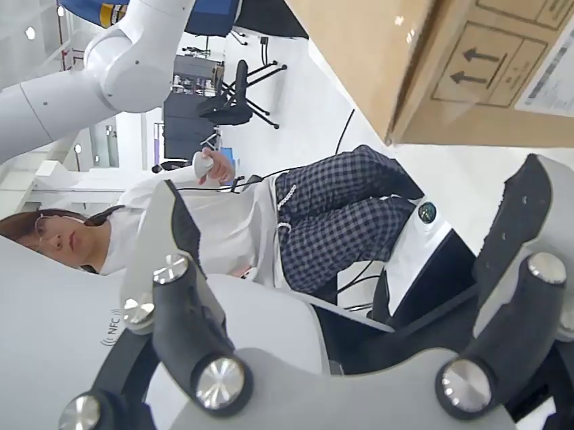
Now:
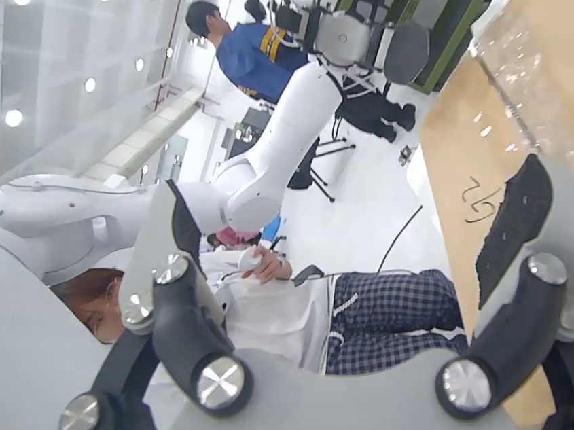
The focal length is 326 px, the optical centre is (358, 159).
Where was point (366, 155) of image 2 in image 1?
[300, 75]
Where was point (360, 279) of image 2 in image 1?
[296, 172]
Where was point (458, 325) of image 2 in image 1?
[393, 189]
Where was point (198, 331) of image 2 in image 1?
on the gripper
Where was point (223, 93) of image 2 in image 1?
hidden
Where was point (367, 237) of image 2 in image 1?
[315, 151]
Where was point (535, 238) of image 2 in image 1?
on the gripper
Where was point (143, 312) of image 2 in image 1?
on the gripper
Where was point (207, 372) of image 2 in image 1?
on the gripper
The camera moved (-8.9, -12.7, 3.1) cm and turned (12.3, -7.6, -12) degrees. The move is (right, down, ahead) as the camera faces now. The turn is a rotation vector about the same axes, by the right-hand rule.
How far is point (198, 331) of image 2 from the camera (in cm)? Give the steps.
Match in image 1: it moves with the camera, so can't triangulate
Estimated depth ≈ 6.8 cm
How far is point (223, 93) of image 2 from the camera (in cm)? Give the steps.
Match in image 1: hidden, so can't triangulate
Estimated depth ≈ 619.9 cm
